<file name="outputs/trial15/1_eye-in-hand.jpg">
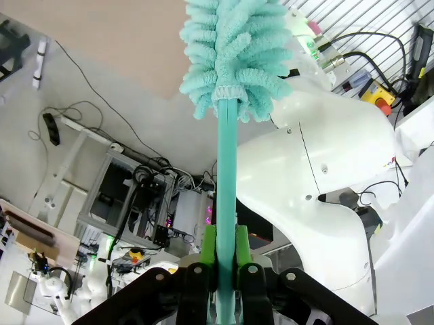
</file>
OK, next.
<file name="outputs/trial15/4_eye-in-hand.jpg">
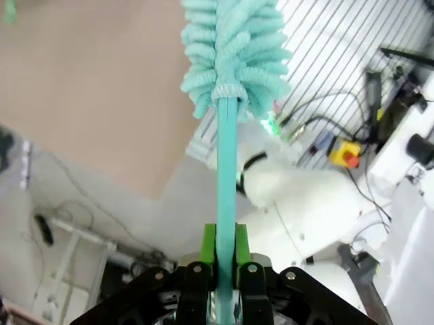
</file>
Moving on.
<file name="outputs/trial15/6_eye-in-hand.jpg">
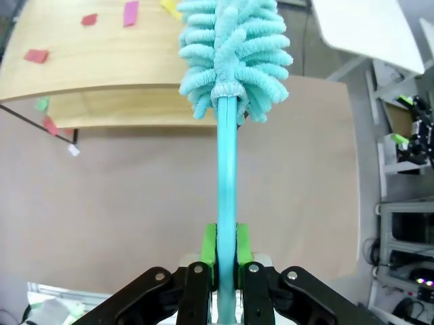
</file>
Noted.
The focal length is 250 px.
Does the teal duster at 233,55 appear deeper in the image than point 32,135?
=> No
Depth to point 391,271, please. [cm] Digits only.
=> 146.4
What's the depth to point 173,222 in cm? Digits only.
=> 58.8
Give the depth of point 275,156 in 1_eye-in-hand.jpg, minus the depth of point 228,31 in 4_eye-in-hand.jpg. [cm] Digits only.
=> 21.5
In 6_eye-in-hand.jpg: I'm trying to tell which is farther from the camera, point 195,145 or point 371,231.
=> point 371,231
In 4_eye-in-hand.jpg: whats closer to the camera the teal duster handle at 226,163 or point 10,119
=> teal duster handle at 226,163
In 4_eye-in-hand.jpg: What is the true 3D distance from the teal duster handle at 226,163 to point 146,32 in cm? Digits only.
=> 39.6
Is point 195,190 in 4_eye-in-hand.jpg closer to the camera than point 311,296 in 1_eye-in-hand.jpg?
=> No
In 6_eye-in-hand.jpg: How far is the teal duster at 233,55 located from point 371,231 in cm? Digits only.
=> 199.1
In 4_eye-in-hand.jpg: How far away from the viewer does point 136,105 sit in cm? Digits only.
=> 46.8
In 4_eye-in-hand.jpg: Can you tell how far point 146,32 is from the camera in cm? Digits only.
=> 39.6
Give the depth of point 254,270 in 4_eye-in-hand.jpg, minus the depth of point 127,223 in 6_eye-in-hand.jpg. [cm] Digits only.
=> -46.8
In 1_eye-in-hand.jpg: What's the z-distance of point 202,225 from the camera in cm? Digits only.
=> 205.4
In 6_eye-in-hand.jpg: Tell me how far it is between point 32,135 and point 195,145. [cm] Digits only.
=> 47.8
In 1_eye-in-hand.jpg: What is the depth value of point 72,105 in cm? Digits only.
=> 163.0
